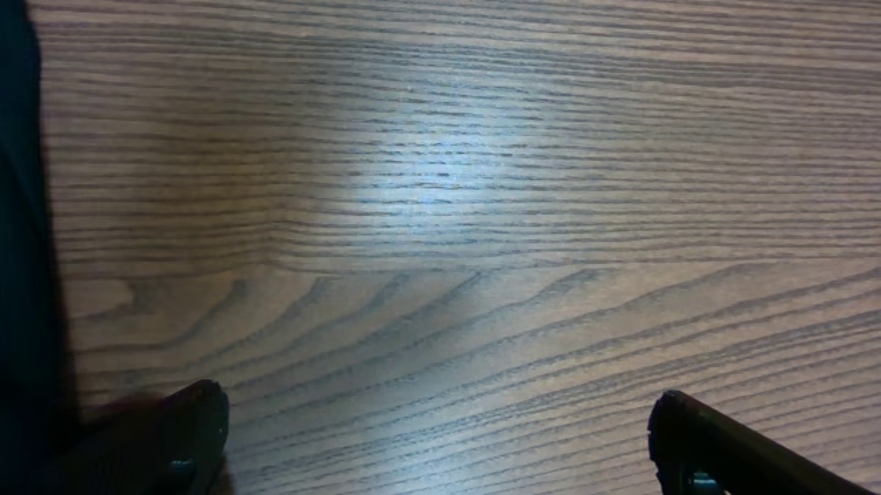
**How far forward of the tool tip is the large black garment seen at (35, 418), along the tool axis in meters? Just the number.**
0.034

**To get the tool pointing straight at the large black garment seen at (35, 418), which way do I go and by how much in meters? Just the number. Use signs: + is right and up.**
[-0.132, -0.041]

